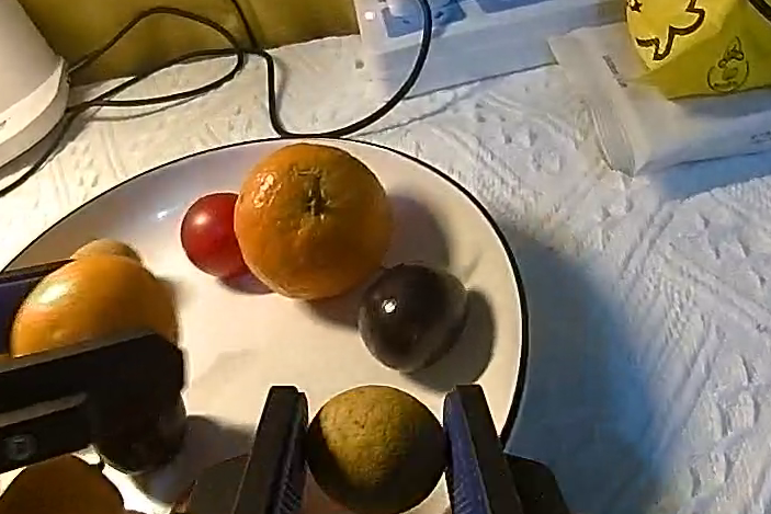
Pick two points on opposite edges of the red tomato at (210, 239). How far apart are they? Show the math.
Actual size ≈ 2.5 cm
Edge pixels: (205, 196), (216, 276)
Apparent size = √((216 - 205)² + (276 - 196)²) = 81 px
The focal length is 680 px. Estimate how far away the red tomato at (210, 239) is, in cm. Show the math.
Depth = focal length · actual size / apparent size = 680 · 2.5 / 81 = 21.0 cm
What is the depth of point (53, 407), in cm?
10.0
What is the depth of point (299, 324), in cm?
19.5
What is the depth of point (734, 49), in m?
0.19
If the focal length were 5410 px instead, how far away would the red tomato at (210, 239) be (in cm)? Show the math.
Depth = focal length · actual size / apparent size = 5410 · 2.5 / 81 = 167.0 cm
